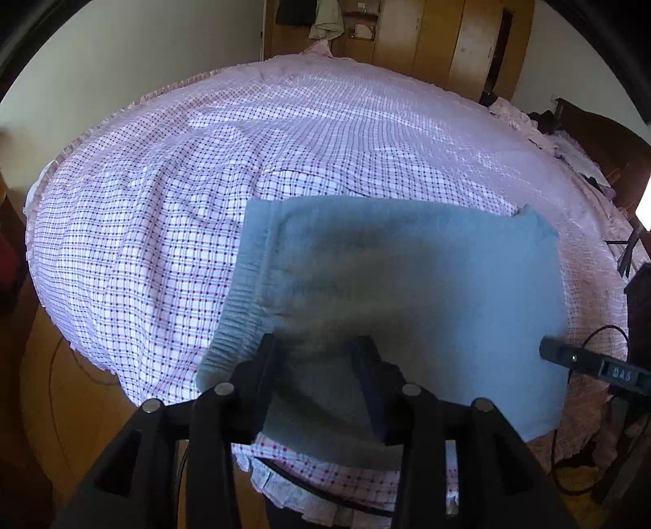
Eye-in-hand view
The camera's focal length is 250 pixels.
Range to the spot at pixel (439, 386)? 11.9 centimeters
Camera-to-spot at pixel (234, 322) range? 13.6 centimeters
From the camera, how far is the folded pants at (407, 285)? 15.1 centimeters
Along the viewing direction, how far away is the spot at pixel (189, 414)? 6.9 centimeters
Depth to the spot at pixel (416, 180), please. 21.1 centimeters
